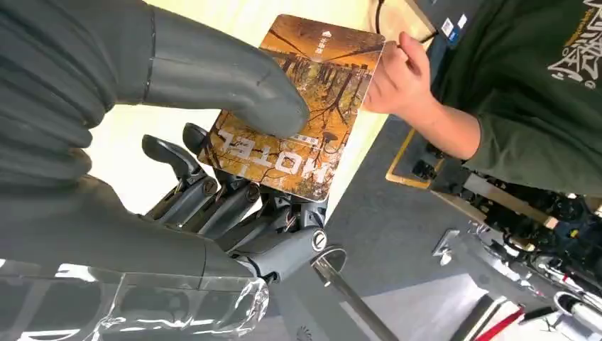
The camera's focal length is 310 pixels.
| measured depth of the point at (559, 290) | 145 cm. |
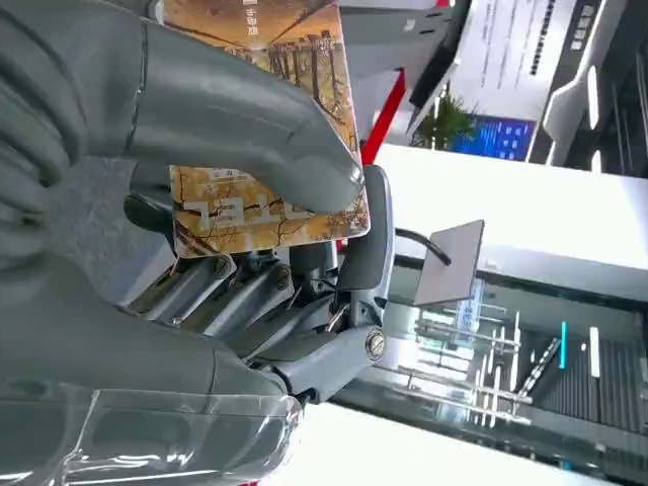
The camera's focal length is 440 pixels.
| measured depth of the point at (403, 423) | 289 cm. |
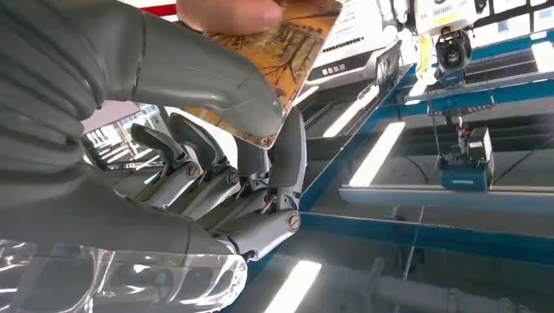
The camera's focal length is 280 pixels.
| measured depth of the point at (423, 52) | 164 cm. |
